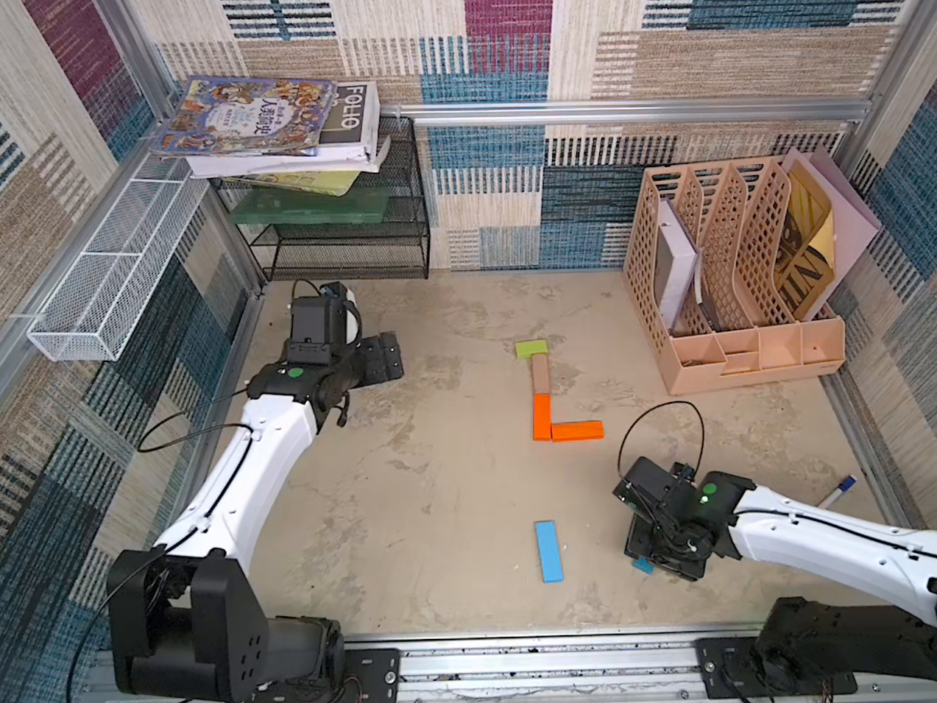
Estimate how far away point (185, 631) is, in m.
0.434
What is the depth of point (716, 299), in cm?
114.0
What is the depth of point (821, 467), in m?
0.941
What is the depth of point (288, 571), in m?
0.841
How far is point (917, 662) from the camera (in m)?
0.504
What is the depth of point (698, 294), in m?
0.974
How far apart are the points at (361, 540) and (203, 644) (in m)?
0.473
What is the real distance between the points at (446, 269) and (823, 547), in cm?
91.5
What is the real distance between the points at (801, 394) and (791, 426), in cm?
7.5
